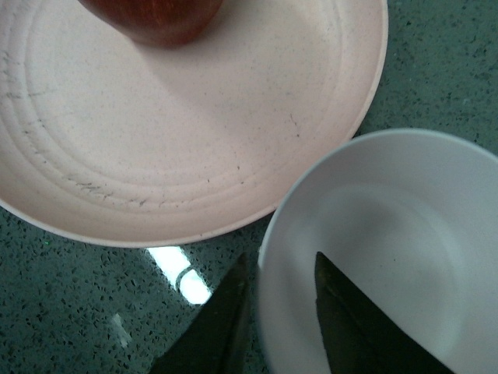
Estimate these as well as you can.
Operator: how far left or right do the fingers have to go to be in line with the salmon-pink plate at (135, 146)
Measure in inches.
Robot: left by 3
Operator: Along the direction of approach, how far does the salmon-pink plate at (135, 146) lie ahead of the tips in inches?
Robot: 3
Operator: What depth does the camera see the apple at in inches?
Robot: 6
Operator: Relative to the TCP, is the apple off to the right?
Robot: No.
